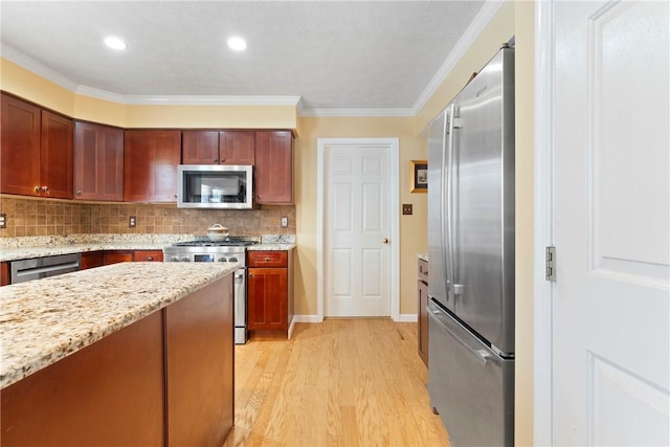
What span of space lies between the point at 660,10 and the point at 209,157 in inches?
128

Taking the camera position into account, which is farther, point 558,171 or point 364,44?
point 364,44

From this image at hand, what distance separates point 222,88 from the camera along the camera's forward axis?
295 cm

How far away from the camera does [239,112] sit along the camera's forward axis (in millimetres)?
3164

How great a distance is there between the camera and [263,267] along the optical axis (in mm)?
2961

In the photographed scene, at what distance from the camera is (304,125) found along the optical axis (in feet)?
11.5

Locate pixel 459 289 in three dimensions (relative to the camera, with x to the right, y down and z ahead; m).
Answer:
(0.57, 0.30, 1.38)

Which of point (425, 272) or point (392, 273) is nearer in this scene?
point (425, 272)

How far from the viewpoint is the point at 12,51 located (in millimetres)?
2338

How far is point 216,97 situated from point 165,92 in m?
0.48

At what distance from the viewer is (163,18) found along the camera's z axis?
1946mm

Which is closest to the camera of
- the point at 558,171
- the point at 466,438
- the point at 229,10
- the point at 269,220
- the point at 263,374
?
the point at 558,171

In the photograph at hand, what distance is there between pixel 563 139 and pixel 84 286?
1551 millimetres

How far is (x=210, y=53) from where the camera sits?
7.71ft

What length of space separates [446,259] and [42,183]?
341 centimetres

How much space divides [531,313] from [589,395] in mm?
253

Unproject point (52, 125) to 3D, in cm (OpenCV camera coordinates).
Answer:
(-258, -90, 274)

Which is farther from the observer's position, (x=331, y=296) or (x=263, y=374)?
(x=331, y=296)

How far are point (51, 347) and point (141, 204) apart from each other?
3.46 m

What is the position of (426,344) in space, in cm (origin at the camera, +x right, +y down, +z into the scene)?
(69, 91, 225)

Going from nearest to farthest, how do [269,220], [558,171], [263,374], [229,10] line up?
[558,171], [229,10], [263,374], [269,220]

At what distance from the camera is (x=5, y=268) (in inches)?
82.7

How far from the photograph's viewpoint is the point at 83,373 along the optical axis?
684 millimetres
